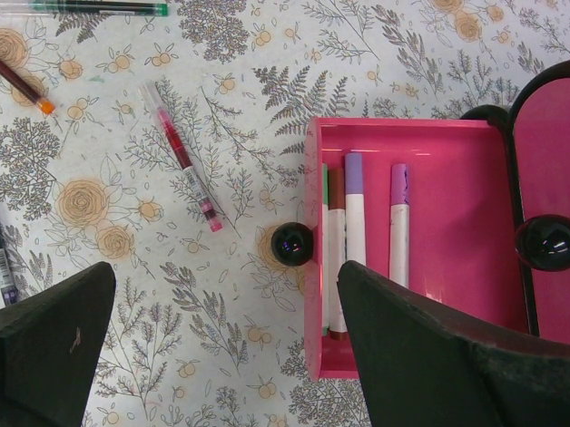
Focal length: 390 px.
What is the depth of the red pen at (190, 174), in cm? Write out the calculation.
Physical size ≈ 14.0 cm
Opposite edges: (144, 83), (218, 230)
Size in the image = √((218 − 144)² + (230 − 83)²) = 165 px
Distance = focal length × physical size / size in the image = 390 × 14.0 / 165 = 33.1 cm
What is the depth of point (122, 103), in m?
0.336
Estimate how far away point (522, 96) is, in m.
0.235
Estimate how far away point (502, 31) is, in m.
0.402
